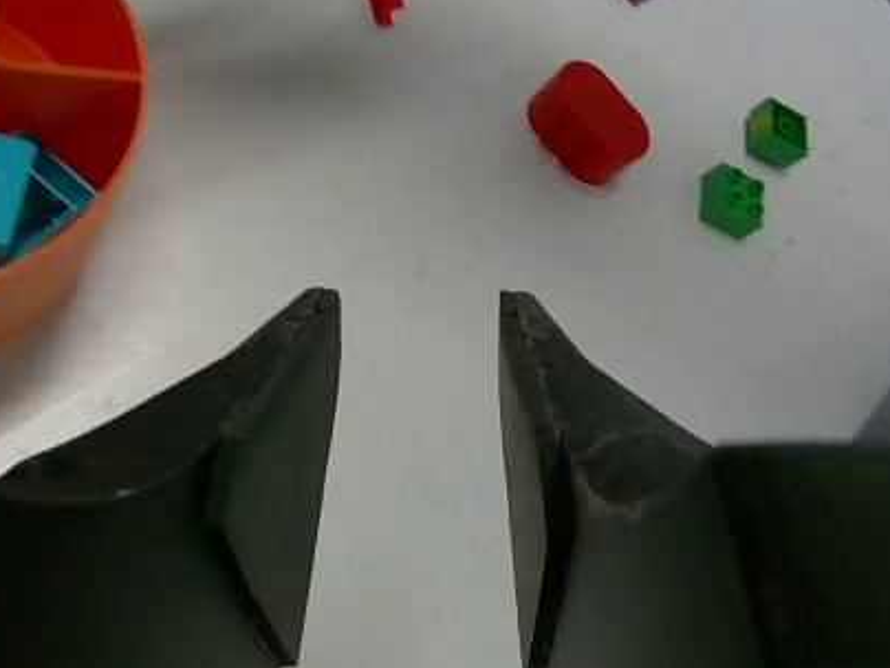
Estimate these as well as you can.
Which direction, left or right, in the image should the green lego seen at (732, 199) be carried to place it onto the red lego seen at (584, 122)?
Left

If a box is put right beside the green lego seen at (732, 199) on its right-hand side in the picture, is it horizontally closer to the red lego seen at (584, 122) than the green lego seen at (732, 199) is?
No

